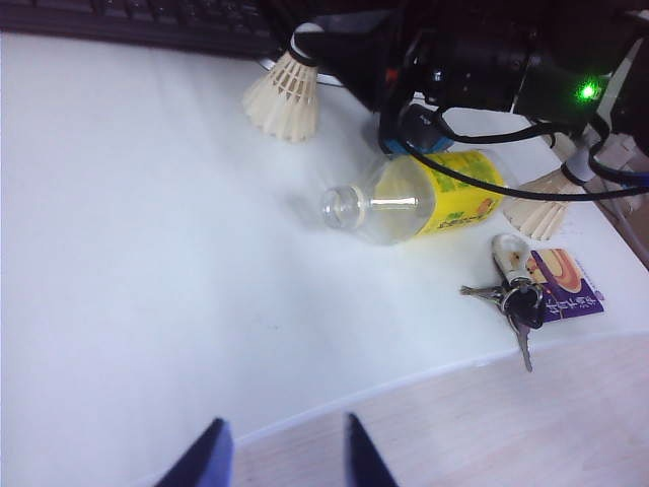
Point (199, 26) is 3 centimeters above the work surface.
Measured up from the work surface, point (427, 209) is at 5 centimeters.
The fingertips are 15 centimeters off the work surface.
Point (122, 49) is 0 centimeters above the work surface.
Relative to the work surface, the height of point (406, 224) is 3 centimeters.
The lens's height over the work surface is 24 centimeters.
